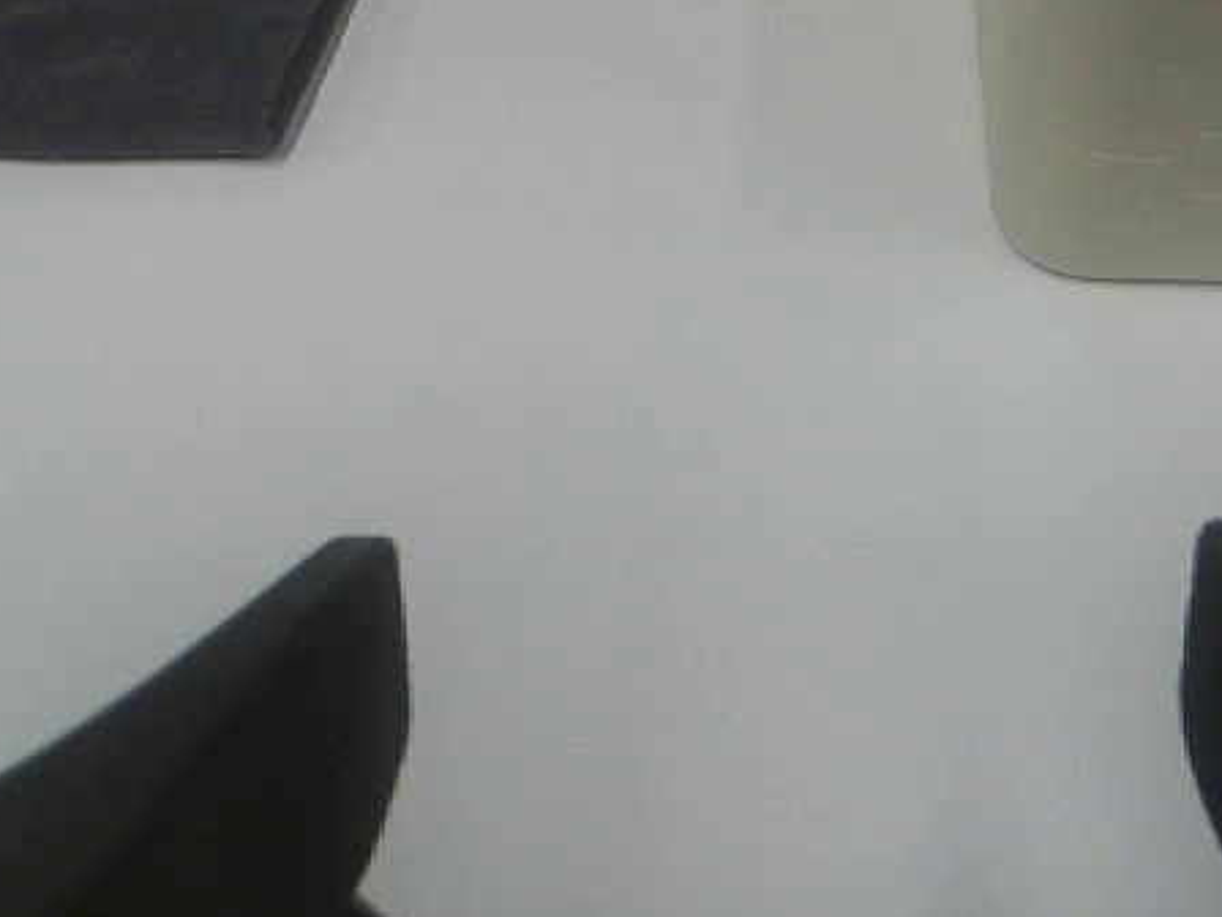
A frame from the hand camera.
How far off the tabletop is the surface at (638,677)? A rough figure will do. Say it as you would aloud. Zero millimetres
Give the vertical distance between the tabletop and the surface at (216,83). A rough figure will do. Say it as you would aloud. Sixteen millimetres
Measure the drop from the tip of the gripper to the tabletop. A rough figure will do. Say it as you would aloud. Two hundred forty-four millimetres
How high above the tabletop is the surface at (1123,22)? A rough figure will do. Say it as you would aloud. One hundred nineteen millimetres
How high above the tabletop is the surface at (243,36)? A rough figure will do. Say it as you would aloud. Seventeen millimetres
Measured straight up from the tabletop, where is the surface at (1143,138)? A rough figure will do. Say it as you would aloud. Seventy-six millimetres
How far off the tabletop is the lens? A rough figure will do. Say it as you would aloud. Three hundred fifty-seven millimetres
